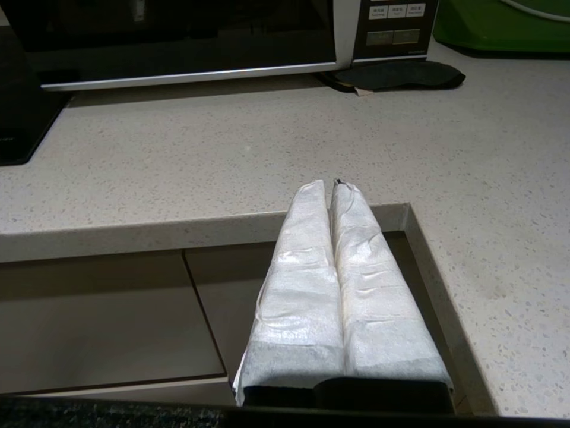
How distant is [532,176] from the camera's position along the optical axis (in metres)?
0.36

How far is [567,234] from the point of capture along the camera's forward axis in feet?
1.01

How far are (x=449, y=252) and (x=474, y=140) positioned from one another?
6.37 inches

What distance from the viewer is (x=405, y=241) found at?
13.37 inches

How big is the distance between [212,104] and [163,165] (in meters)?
0.12

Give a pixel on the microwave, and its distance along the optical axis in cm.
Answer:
[187, 35], 42.2 cm

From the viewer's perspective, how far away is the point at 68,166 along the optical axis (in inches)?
14.91

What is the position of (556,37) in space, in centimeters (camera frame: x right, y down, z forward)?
(38.8, -25.3, 53.2)

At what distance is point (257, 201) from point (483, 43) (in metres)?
0.43

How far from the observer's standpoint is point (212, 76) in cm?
44.8

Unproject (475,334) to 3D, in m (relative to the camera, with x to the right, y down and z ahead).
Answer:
(0.126, 0.080, 0.249)

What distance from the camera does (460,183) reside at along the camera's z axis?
34.8 cm

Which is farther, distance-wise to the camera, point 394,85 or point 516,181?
point 394,85

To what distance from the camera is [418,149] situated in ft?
1.26

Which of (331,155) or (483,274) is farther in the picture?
(331,155)

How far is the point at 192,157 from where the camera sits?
38.4 centimetres

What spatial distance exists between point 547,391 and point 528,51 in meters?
0.49

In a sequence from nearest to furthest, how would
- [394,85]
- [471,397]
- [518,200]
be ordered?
[471,397], [518,200], [394,85]
